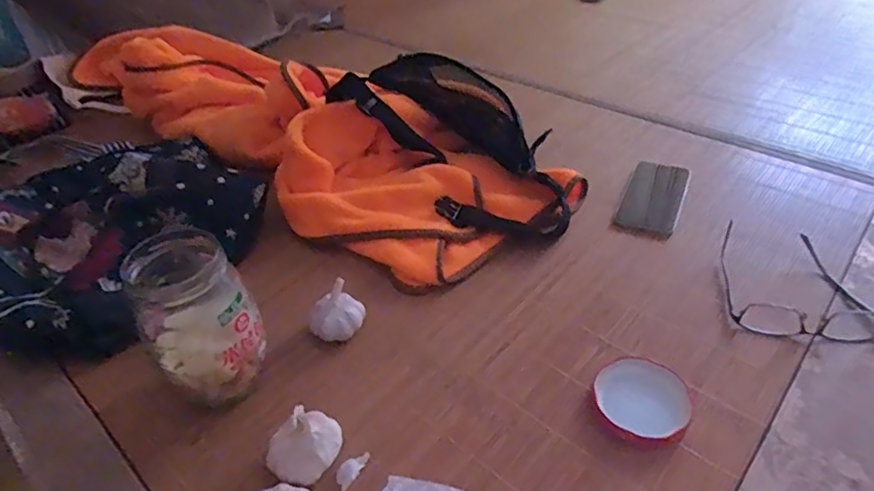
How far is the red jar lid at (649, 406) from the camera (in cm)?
47.9
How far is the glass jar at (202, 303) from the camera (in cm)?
50.3
